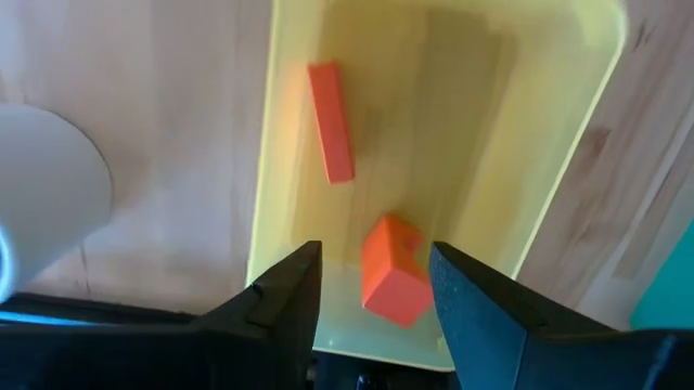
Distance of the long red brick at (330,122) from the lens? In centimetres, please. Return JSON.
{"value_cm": 17.5}
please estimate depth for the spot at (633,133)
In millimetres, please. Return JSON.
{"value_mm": 204}
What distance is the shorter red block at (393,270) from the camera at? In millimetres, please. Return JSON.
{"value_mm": 173}
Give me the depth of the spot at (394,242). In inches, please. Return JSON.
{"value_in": 7.7}
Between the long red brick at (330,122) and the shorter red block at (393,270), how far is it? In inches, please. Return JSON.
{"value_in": 3.1}
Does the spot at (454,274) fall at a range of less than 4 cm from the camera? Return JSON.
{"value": false}
